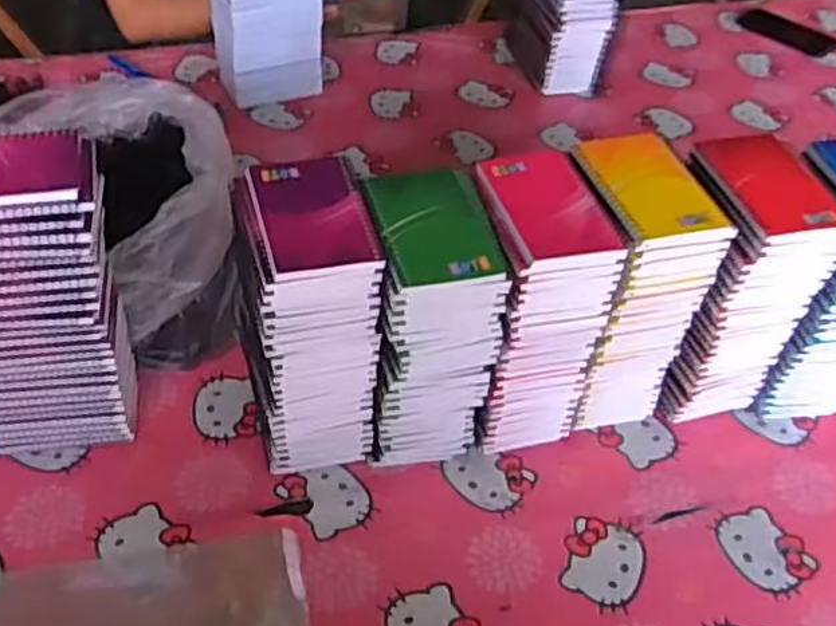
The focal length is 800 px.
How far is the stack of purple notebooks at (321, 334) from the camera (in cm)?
70.4
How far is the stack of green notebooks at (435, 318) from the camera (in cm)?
71.2
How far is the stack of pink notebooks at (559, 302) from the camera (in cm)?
74.2
